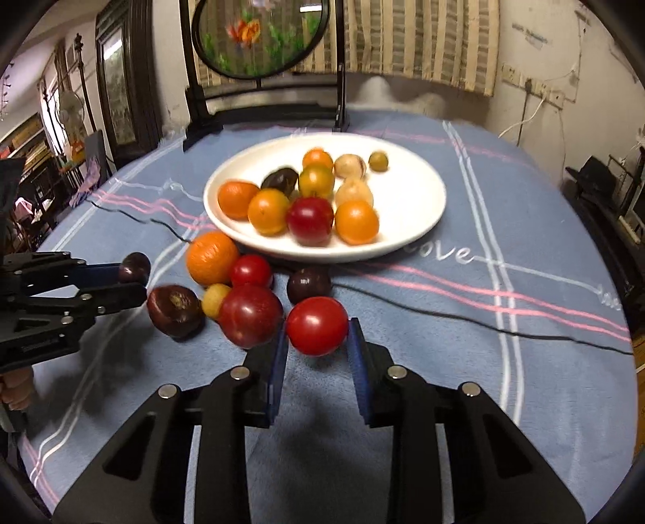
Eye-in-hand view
Operator: What width must the gripper clear to close on the red cherry tomato at 317,325? (in centimeters) Round it.
Robot: 3 centimetres
Operator: How far apart, point to point, are the red cherry tomato at 317,325 and the dark brown fruit at 173,310?
(1) 11 centimetres
(2) 20 centimetres
(3) 6 centimetres
(4) 36 centimetres
Robot: 1
